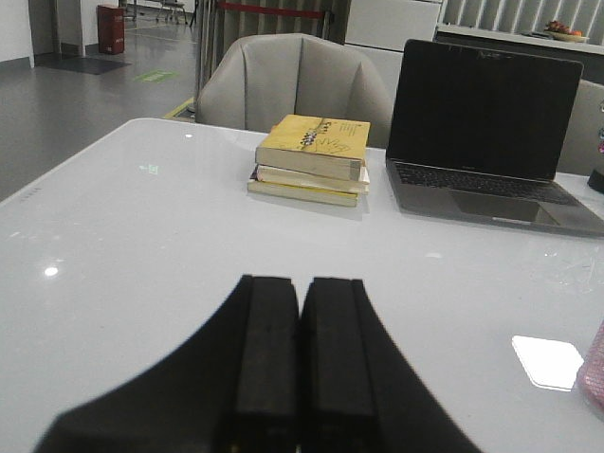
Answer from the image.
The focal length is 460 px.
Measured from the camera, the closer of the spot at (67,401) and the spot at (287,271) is the spot at (67,401).
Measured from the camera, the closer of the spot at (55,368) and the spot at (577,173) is the spot at (55,368).
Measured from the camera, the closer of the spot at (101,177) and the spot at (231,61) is the spot at (101,177).
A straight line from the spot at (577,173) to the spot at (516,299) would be 71.3 cm long.
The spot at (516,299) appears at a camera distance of 48.0 cm.
